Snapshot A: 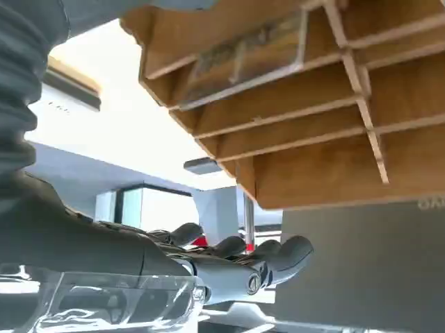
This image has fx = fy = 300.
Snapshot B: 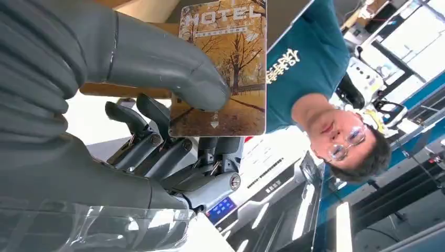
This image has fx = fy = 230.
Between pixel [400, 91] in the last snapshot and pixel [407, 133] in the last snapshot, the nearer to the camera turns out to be pixel [407, 133] in the last snapshot.
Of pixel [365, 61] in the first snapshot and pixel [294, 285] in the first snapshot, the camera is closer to pixel [365, 61] in the first snapshot.
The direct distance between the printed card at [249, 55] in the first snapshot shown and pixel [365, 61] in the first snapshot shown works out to 61 mm.
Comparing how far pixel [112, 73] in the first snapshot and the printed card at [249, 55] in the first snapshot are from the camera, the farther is pixel [112, 73] in the first snapshot.
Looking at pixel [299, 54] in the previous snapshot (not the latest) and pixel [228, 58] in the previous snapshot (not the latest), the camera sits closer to pixel [299, 54] in the previous snapshot (not the latest).
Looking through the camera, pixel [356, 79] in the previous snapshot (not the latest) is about 142 mm away.
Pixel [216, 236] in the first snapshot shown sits 1580 mm from the camera.
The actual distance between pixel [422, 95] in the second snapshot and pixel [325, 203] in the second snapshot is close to 2424 mm.
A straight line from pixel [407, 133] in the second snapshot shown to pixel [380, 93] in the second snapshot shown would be 2142 mm long.
